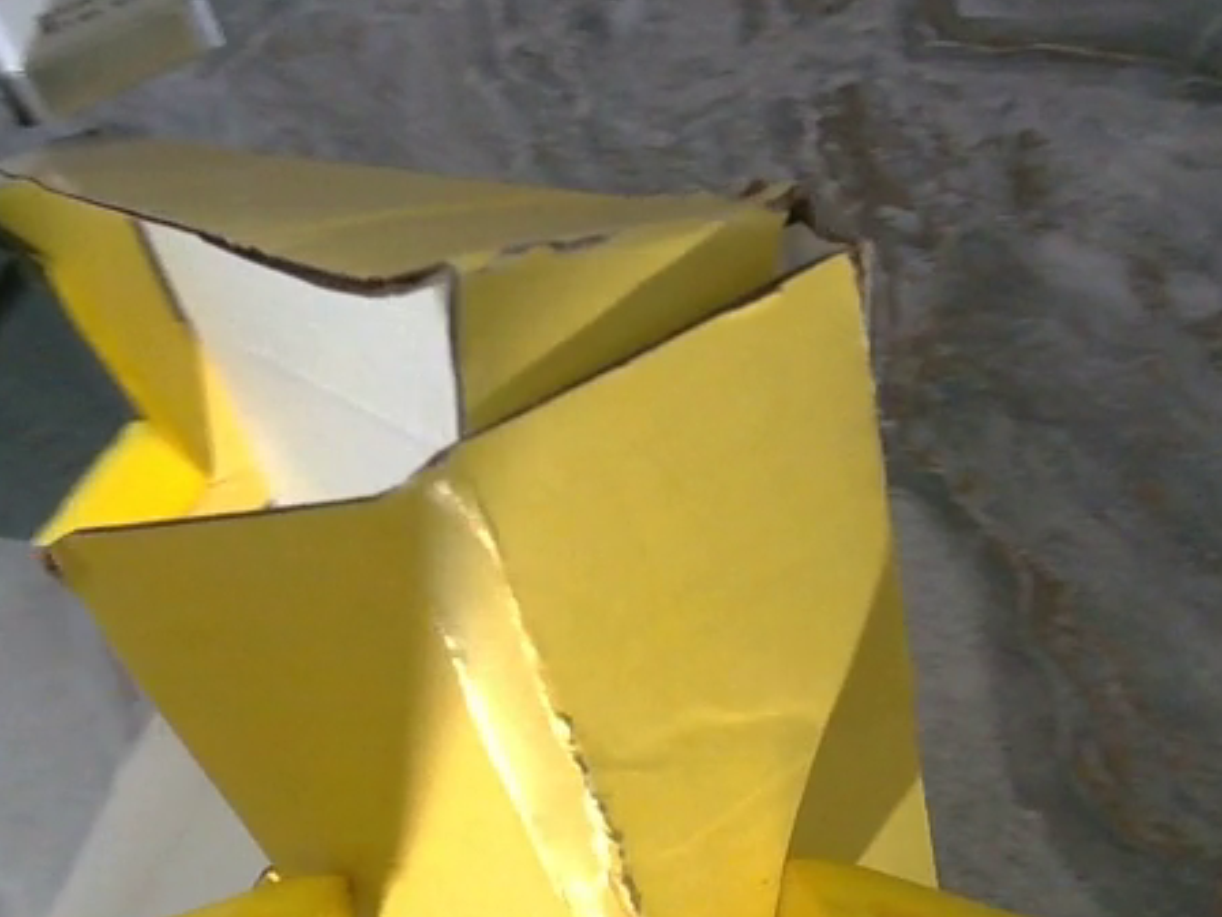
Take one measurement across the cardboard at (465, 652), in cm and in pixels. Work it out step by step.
Physical span ≈ 6.3 cm
Opposite edges: (151, 694), (898, 595)
Span in the image = √((898 − 151)² + (694 − 595)²) = 754 px
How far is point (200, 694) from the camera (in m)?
0.084
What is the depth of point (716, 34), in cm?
41.8
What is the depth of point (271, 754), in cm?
8.4
